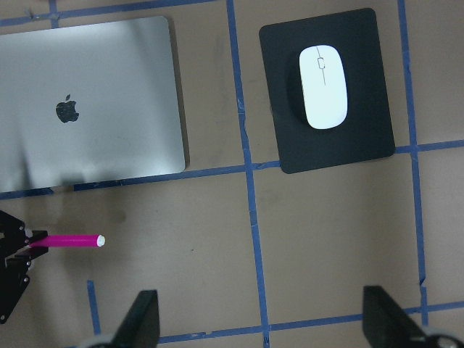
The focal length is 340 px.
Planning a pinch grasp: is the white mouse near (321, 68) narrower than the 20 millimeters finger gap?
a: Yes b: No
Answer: b: No
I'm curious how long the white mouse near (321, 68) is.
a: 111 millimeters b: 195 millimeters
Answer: a: 111 millimeters
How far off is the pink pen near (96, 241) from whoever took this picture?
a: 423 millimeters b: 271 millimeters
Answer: a: 423 millimeters
